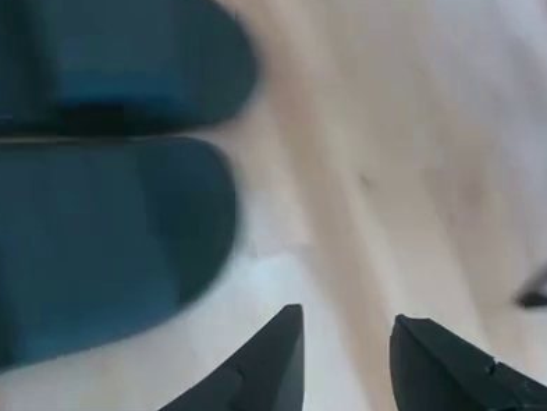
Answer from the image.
Relative to my fingers, the black slide seen at column 31, row 261 is on my left.
The distance from the camera to the black slide seen at column 31, row 261 is 18 cm.
